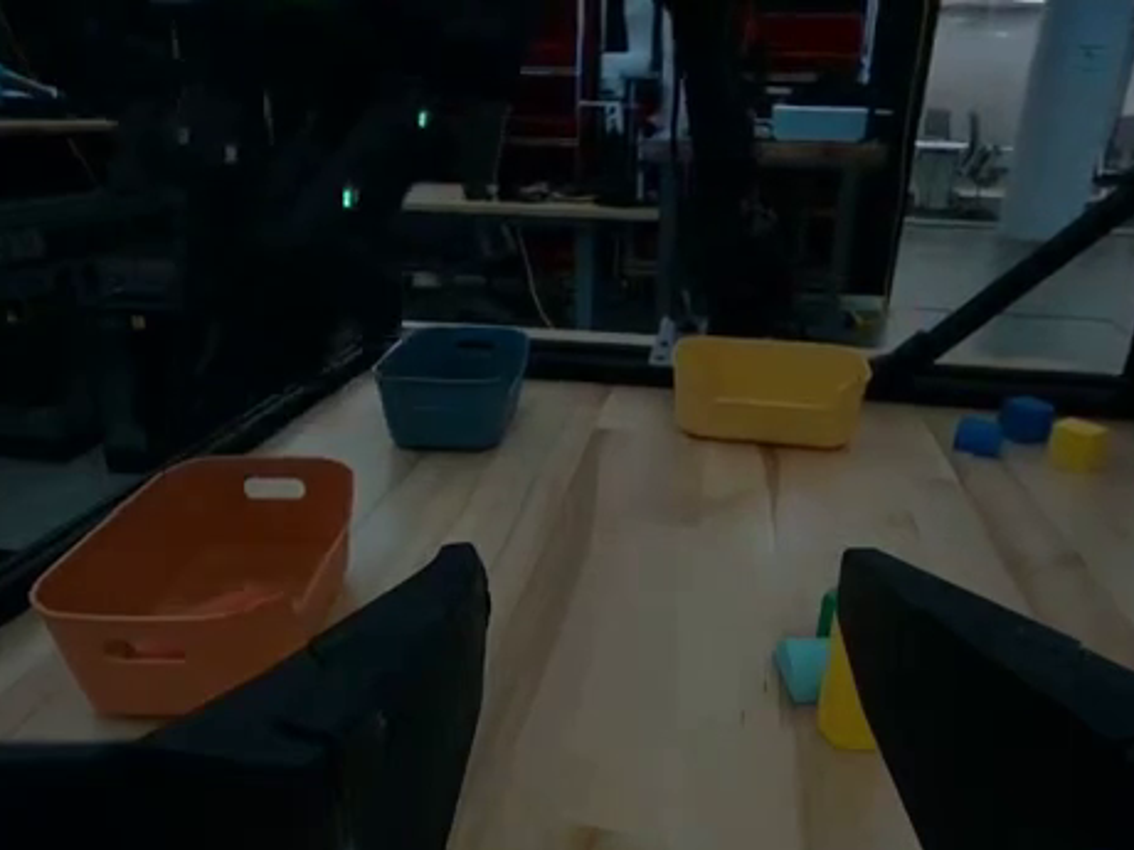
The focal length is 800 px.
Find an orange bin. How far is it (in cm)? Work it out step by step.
Pixel: (191, 592)
Endpoints: (66, 656), (352, 491)
Apparent span = √((352 − 66)² + (656 − 491)²) = 330 px
Real span ≈ 15.7 cm
Distance from the camera = focal length × real span ÷ apparent span = 800 × 15.7 ÷ 330 = 38.1 cm
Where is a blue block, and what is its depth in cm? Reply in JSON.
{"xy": [1029, 415], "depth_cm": 63.5}
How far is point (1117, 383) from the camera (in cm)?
70.5
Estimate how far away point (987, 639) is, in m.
0.077
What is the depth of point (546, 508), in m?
0.520
